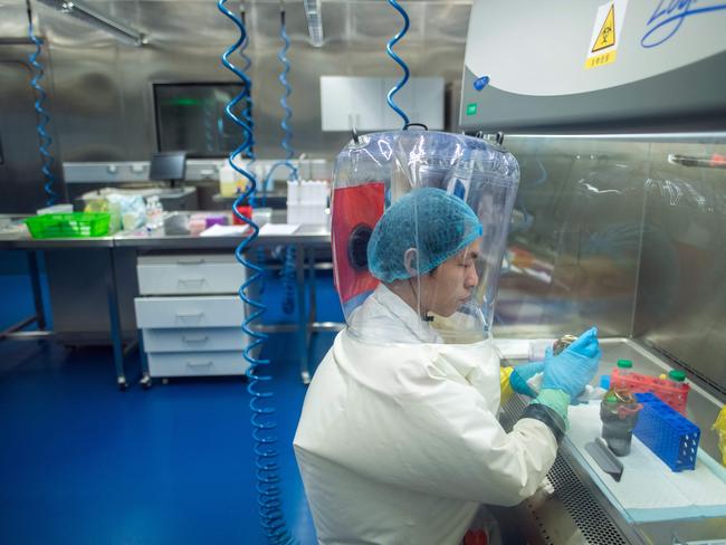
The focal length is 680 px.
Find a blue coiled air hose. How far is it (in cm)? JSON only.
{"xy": [285, 163], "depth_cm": 333.2}
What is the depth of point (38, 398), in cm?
265.5
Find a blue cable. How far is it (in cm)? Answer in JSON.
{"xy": [41, 114], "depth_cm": 420.5}
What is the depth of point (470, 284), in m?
1.415
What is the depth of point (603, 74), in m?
1.234
